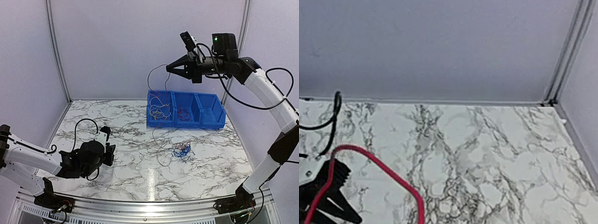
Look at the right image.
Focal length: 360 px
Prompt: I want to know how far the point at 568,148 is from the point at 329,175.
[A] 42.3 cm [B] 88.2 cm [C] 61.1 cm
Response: C

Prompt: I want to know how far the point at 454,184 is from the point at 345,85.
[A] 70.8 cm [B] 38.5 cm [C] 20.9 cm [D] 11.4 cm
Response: B

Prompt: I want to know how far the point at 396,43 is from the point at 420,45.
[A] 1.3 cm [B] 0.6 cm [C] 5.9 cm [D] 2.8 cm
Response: C

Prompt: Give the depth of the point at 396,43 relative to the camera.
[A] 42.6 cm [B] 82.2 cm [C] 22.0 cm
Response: B

